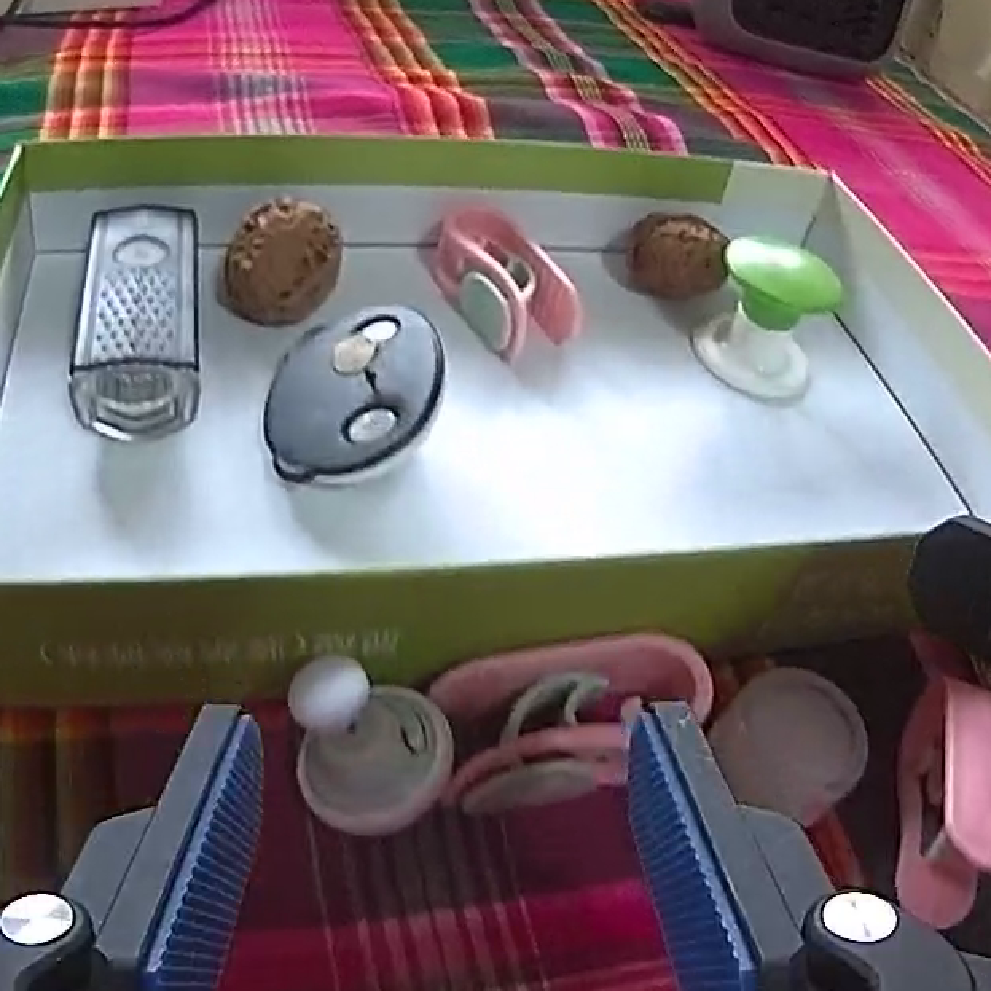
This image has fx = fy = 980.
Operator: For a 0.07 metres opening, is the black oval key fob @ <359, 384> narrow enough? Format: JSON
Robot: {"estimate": true}
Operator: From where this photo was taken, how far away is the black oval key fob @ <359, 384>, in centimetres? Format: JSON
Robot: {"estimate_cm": 20.0}
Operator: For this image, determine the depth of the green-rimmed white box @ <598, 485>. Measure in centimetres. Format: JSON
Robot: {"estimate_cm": 21.7}
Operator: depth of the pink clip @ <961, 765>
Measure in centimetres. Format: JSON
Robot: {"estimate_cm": 15.1}
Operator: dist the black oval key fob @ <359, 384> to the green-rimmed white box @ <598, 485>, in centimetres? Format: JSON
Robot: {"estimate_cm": 5.8}
